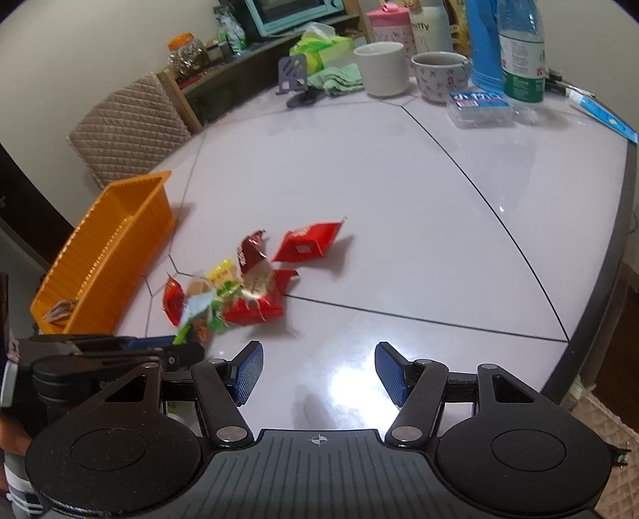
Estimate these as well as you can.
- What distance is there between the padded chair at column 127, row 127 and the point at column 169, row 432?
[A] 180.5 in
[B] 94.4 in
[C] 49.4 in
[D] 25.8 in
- C
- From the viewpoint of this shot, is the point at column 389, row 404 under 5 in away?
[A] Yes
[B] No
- B
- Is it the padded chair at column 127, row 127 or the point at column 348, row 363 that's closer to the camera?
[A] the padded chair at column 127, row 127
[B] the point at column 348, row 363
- B
